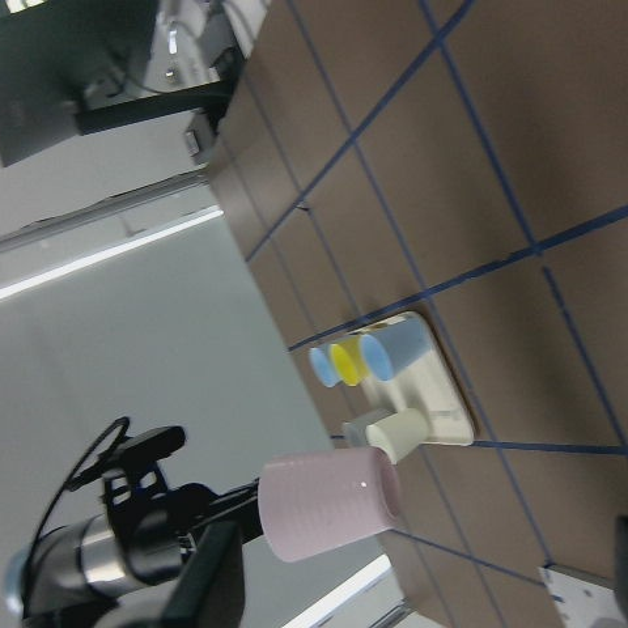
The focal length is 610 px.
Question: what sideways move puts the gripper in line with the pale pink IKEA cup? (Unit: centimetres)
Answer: Left 5.1 cm.

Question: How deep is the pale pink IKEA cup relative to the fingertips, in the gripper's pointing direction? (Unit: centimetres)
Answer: 24.0 cm.

